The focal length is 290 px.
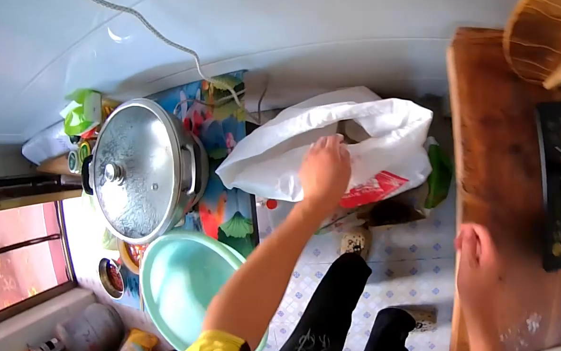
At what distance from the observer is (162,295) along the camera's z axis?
0.729 m

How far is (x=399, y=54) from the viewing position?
75.9 cm

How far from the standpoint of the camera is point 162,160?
1.806 ft

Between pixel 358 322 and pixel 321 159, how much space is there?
0.982 m

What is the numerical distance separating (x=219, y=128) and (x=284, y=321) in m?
0.962

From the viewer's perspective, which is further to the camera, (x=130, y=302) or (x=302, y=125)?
(x=130, y=302)

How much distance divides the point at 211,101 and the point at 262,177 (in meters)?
0.262

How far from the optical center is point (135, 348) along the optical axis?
1.403 meters

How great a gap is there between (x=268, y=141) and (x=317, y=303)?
0.495m

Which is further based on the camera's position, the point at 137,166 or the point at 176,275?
the point at 176,275

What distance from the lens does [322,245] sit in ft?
3.873

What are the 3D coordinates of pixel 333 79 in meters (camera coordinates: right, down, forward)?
(0.154, -0.302, 0.871)

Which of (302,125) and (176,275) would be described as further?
(176,275)

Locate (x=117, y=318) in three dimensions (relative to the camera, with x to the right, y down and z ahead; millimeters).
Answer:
(-1194, 925, 1623)

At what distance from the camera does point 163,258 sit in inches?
27.95

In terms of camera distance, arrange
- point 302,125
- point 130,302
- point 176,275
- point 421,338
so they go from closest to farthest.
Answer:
point 302,125, point 176,275, point 130,302, point 421,338

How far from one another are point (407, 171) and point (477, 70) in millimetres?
255

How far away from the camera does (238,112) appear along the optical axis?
71.9 centimetres

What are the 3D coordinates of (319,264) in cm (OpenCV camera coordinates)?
(15.7, 37.5, 118.6)

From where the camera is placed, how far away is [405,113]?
0.472m

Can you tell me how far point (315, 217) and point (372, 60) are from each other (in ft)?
1.932

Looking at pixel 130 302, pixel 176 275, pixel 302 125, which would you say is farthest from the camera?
pixel 130 302

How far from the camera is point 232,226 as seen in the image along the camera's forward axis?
728 millimetres
